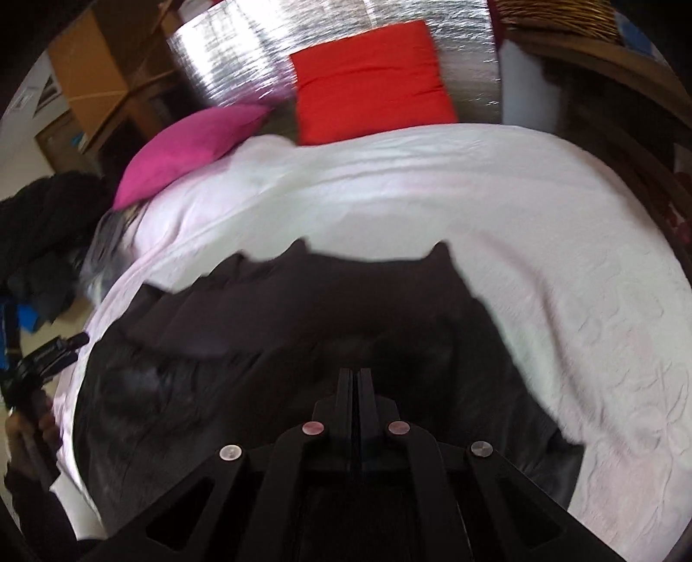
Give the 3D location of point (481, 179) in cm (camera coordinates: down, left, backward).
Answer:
(-15.5, -16.4, -27.8)

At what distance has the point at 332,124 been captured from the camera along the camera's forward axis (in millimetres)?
517

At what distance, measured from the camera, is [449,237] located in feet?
0.792

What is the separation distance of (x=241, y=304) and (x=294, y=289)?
0.049 meters

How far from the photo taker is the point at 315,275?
0.209 m

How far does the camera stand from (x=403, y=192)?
11.69 inches

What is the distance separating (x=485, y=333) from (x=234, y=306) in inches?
7.54

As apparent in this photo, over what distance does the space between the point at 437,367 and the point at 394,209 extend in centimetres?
20.2

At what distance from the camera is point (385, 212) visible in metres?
0.288

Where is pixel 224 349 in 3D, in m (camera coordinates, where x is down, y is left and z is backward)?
(0.036, 0.097, -0.186)

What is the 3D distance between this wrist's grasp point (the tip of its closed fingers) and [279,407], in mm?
54

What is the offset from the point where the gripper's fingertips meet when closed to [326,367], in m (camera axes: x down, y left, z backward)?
(0.003, 0.016, -0.030)

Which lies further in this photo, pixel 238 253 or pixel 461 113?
pixel 461 113

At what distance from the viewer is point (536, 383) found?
0.150 meters

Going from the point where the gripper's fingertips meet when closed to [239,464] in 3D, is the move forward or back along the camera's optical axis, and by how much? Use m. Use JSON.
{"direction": "back", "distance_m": 0.070}

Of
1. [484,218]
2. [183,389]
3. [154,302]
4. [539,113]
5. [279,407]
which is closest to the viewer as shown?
[279,407]

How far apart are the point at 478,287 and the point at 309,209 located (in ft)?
0.795

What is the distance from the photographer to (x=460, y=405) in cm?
13.1

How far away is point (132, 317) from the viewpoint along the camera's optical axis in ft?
0.853

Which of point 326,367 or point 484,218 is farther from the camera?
point 484,218

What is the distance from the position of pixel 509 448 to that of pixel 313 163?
1.625 feet

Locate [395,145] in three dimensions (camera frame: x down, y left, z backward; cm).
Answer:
(-28.0, -7.9, -40.6)

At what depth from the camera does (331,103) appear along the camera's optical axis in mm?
511

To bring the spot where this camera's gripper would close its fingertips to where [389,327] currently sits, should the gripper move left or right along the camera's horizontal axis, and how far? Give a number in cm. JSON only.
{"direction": "right", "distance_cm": 2.3}

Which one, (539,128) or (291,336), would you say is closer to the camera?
(291,336)

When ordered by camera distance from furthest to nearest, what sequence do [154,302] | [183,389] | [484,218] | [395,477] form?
[154,302]
[484,218]
[183,389]
[395,477]

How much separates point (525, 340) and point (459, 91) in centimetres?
77.9
